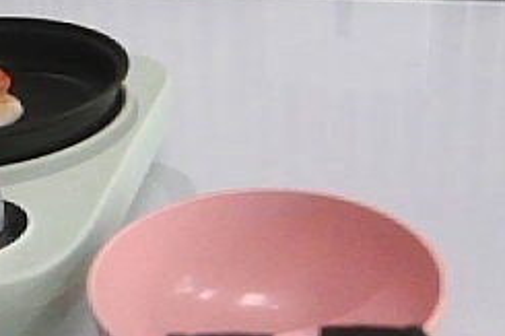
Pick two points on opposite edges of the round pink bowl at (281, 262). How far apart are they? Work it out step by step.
Real size ≈ 12.6 cm
Edges: (89, 297), (444, 283)
Apparent size = √((444 − 89)² + (297 − 283)²) = 355 px
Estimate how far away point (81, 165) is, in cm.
45.6
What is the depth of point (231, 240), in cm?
41.3
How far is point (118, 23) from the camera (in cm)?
82.9
